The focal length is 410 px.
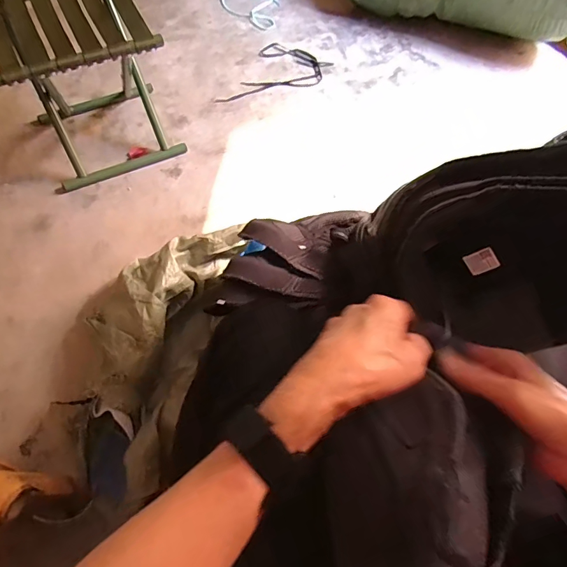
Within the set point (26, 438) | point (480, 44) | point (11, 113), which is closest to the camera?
point (26, 438)

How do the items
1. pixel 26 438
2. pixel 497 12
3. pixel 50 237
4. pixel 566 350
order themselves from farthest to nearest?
1. pixel 497 12
2. pixel 50 237
3. pixel 26 438
4. pixel 566 350

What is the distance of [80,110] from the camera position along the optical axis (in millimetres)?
1087

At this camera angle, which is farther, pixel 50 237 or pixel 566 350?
pixel 50 237

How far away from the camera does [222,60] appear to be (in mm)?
1216

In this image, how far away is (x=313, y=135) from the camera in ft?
3.635

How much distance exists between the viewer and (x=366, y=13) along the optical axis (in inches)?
52.99

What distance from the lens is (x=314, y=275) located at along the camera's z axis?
1.723 ft

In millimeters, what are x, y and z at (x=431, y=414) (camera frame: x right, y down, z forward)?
(99, 88, 275)

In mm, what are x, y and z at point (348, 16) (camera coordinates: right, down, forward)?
(212, -873, 1345)

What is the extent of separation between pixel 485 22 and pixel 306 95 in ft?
1.920

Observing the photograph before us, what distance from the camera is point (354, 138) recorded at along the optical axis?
3.699 feet

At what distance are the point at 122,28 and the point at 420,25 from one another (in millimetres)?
949

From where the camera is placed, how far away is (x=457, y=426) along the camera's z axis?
0.901ft

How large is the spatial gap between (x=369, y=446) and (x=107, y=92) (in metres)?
1.213

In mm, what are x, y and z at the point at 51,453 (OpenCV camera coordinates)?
(-402, 294, 711)

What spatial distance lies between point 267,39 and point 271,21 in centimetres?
8.2

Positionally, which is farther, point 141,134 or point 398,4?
point 398,4

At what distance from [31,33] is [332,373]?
0.905m

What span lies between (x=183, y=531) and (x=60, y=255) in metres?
0.848

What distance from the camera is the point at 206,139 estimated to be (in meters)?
1.069

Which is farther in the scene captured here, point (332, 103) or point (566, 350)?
point (332, 103)

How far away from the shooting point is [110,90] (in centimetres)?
115.0
